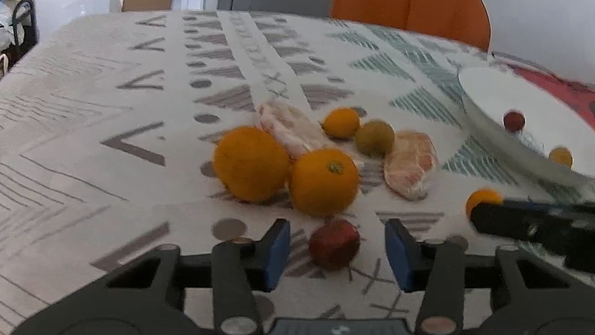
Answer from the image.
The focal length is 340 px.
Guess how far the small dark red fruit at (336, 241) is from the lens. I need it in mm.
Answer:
About 154 mm
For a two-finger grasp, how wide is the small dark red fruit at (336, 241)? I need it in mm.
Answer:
About 26 mm
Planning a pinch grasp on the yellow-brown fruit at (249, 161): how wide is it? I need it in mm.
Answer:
About 41 mm
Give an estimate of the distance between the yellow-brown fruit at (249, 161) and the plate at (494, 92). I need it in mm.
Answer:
About 314 mm
